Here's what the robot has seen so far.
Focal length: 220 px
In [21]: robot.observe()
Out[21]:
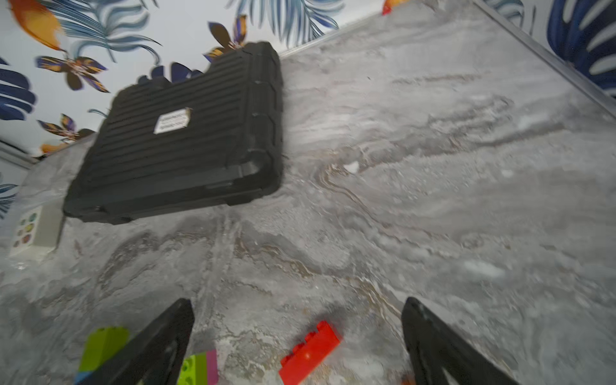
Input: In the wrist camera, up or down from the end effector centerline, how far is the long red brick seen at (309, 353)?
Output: Looks like 14.0 centimetres down.
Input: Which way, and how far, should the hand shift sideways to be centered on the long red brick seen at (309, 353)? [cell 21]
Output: 0.9 centimetres right or so.
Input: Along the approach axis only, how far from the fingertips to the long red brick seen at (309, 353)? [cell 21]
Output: 5.8 centimetres.
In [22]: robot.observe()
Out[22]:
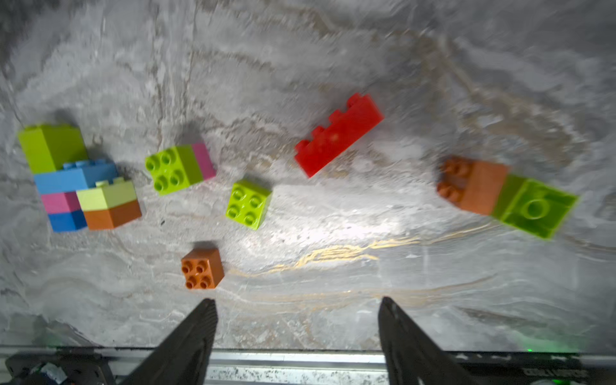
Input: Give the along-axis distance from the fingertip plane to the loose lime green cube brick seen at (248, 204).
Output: 10.0 centimetres forward.
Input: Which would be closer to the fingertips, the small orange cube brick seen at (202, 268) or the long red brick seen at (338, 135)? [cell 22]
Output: Looks like the long red brick.
